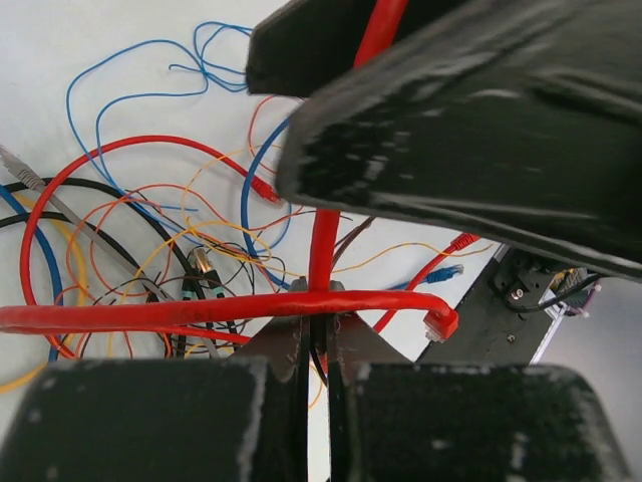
From the camera's point of view, how much farther is the surface at (131, 150) than the surface at (468, 226) (cm)? Reply in plain English. Answer: That's about 29.1 centimeters.
What depth would a depth sensor at the camera report for the surface at (386, 15) (cm)? Reply in plain English. Answer: Estimated at 7.8 centimeters.
Give the depth of the surface at (571, 305) relative to the camera. Use cm. Reply in plain English. Answer: Looks like 51.7 centimeters.
How far does the camera sit from the surface at (358, 244) (cm)? Reply in plain English. Answer: The camera is 42.5 centimeters from the surface at (358, 244).
